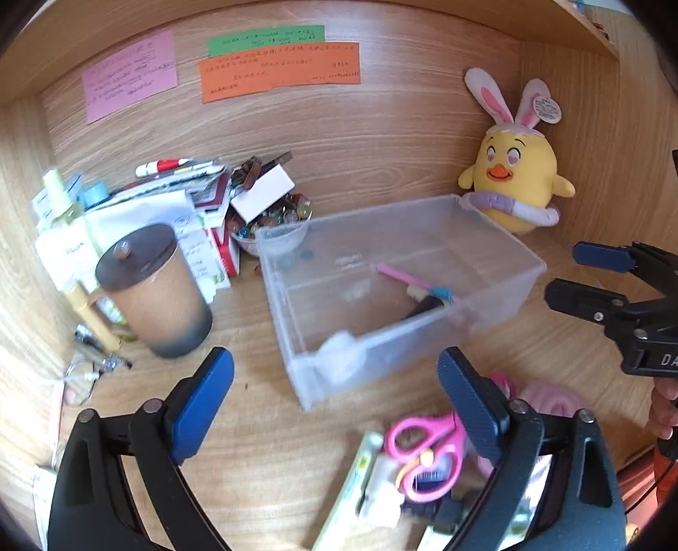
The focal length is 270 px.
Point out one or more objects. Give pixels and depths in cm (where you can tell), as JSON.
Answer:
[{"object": "green-and-white tube", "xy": [349, 488], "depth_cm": 14.1}, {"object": "clear plastic bin", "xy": [503, 291]}, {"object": "brown lidded mug", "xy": [154, 291], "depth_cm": 18.3}, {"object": "white gauze roll", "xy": [340, 348], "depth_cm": 16.2}, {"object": "wooden counter", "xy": [257, 436], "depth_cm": 18.3}, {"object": "dark bottle", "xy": [426, 306]}]

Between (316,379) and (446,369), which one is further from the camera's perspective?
(316,379)

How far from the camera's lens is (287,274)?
31.2cm

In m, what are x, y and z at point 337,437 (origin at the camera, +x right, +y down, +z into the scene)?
(-0.001, 0.127, 0.184)

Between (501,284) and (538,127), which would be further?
(538,127)

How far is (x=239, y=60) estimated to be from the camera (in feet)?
0.783

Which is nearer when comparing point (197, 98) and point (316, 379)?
point (316, 379)

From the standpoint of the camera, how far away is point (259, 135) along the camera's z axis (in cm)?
31.4

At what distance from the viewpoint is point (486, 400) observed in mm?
70

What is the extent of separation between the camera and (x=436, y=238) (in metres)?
0.358

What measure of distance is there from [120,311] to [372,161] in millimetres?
381

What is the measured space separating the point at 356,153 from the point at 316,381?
1.060 ft

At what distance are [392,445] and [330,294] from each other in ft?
0.609

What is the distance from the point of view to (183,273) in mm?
212

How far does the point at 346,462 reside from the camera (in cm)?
16.7

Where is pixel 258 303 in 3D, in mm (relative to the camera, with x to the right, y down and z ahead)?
(-92, 32, 297)

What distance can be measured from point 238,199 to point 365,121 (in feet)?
0.694

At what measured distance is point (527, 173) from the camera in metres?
0.297
